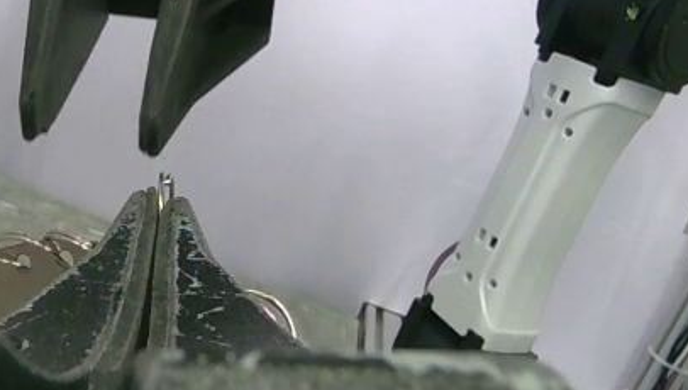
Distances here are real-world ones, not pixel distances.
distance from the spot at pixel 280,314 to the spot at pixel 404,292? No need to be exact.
16 cm.

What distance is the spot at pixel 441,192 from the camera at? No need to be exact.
83 cm.

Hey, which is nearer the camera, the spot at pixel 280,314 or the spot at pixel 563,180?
The spot at pixel 563,180.

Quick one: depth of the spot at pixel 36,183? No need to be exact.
84 cm.

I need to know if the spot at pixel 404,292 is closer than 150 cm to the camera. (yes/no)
Yes.

